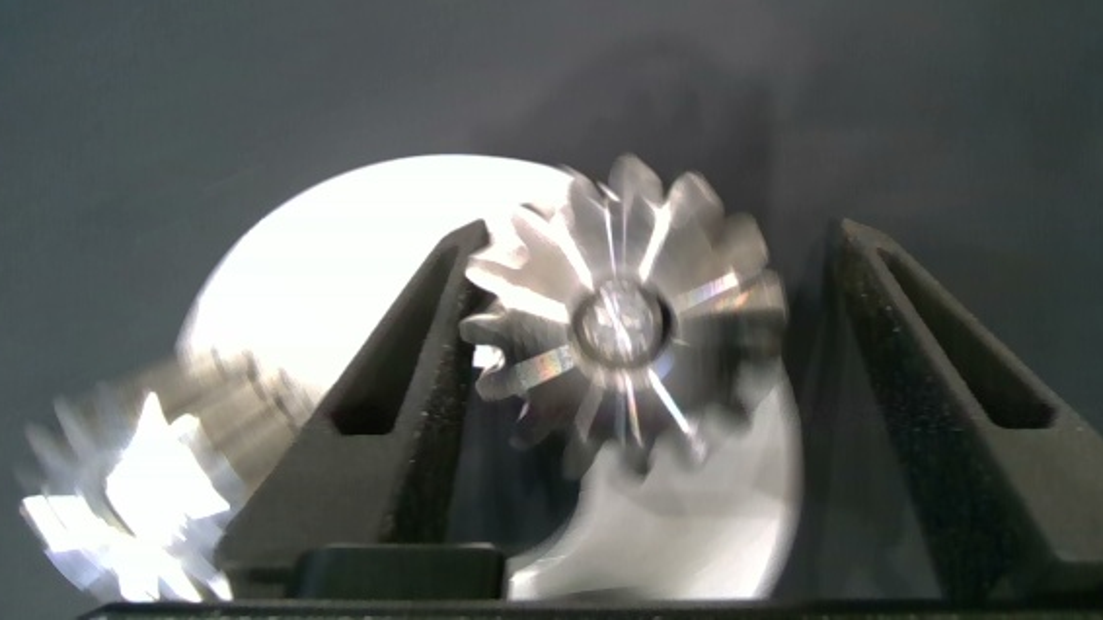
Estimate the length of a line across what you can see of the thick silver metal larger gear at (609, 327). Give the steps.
Real span ≈ 5.1 cm
Edge pixels: (517, 439), (716, 199)
Apparent span = √((716 − 517)² + (439 − 199)²) = 312 px
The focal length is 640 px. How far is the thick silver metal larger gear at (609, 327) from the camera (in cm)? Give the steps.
Depth = focal length × real span / apparent span = 640 × 5.1 / 312 = 10.5 cm
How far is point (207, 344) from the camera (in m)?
0.132
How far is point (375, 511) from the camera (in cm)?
6.8
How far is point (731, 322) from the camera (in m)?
0.103
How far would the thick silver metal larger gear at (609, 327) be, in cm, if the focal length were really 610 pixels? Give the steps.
Depth = focal length × real span / apparent span = 610 × 5.1 / 312 = 10.0 cm
